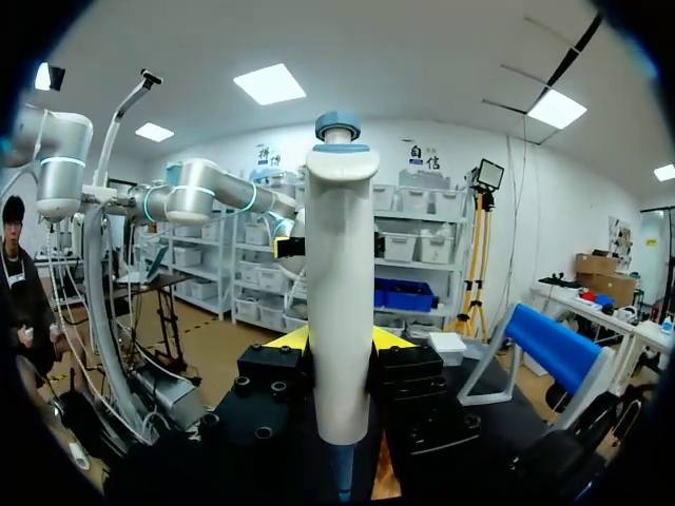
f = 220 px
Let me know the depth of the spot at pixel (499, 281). 82.9 in
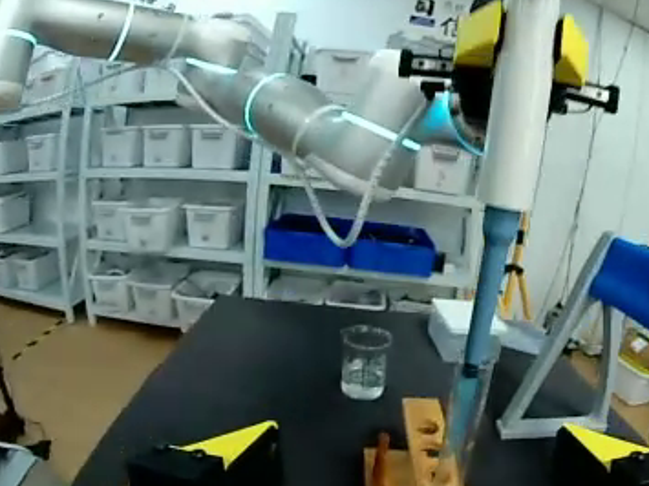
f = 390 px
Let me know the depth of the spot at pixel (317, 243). 73.8 in
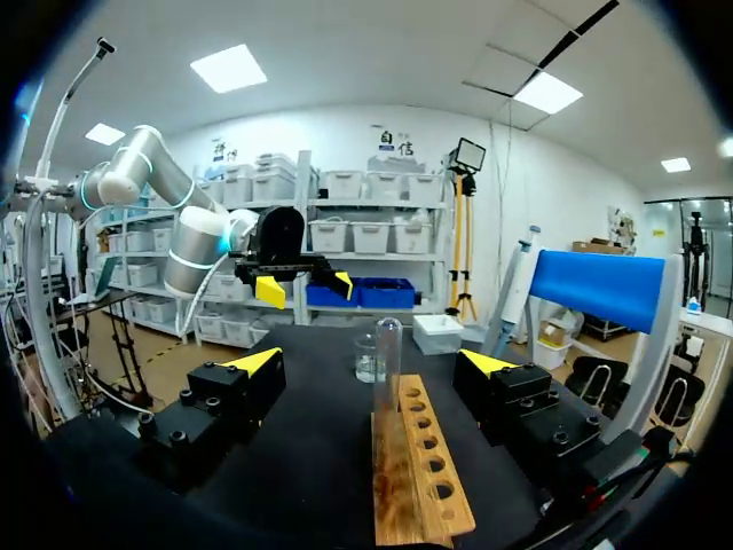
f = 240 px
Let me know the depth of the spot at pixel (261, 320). 78.8 in
